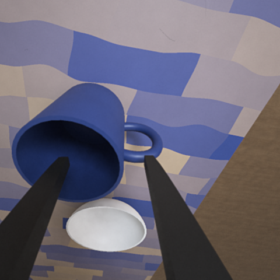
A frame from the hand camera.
Q1. For this image, determine the depth of the bowl at pixel <106, 225>. In millimeters, please.
A1. ~304 millimetres

Q2. Can you tell if the spot at pixel <259, 166> is more than 4000 millimetres away from the camera?
A2. No

Q3. What's the camera depth reading for the spot at pixel <230, 189> in millimeters?
A3. ~1619 millimetres

Q4. Need depth of the mug at pixel <81, 142> from the camera. In millimeters, please.
A4. ~203 millimetres

